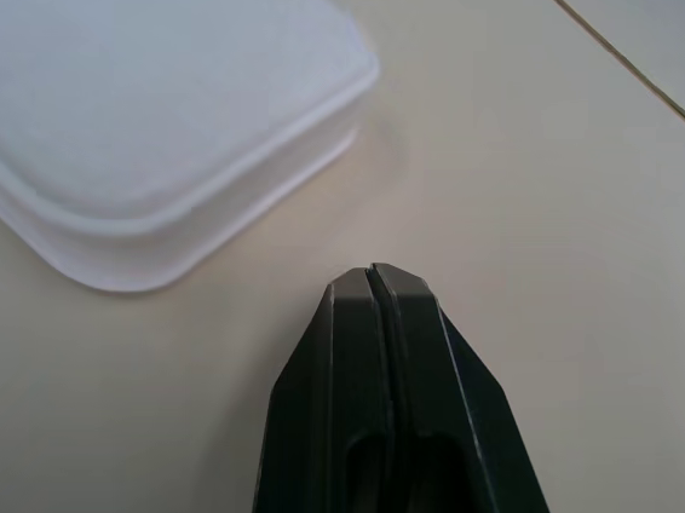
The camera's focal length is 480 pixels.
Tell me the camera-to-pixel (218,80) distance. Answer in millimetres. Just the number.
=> 98
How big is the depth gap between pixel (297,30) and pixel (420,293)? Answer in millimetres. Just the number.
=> 39
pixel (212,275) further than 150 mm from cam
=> Nope.
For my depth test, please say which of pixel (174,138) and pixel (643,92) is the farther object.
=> pixel (643,92)
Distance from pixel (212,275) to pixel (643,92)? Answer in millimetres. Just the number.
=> 190
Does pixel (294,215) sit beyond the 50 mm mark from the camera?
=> Yep.
